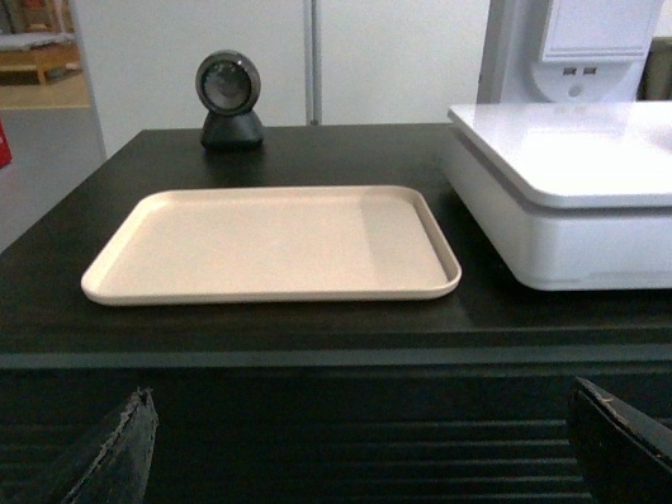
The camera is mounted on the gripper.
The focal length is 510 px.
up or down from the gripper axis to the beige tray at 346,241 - Down.
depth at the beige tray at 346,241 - 18.8 inches.
